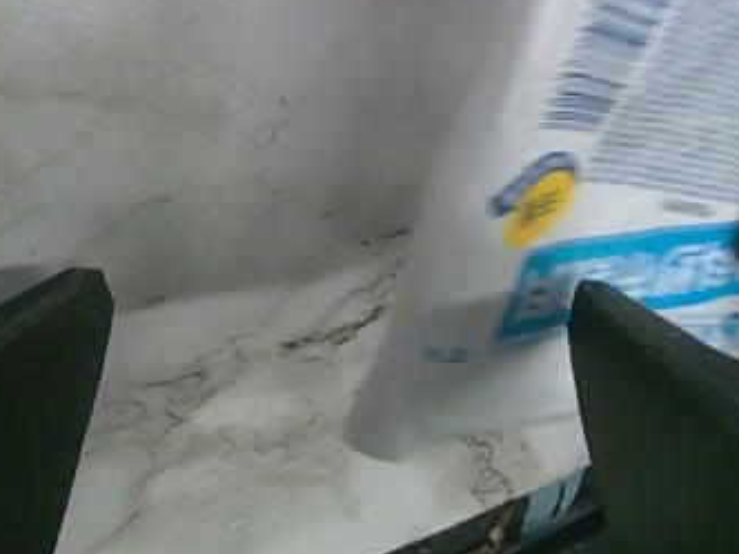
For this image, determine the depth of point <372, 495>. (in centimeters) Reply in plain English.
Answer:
Looking through the camera, point <372, 495> is about 23 cm away.
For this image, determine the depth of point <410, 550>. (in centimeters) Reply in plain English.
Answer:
Looking through the camera, point <410, 550> is about 25 cm away.
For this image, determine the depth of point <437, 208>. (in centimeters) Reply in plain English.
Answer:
Looking through the camera, point <437, 208> is about 13 cm away.
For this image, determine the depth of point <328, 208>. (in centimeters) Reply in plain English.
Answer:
Looking through the camera, point <328, 208> is about 19 cm away.
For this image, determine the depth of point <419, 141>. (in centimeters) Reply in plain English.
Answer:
Looking through the camera, point <419, 141> is about 21 cm away.
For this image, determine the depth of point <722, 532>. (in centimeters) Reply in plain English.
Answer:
Looking through the camera, point <722, 532> is about 9 cm away.
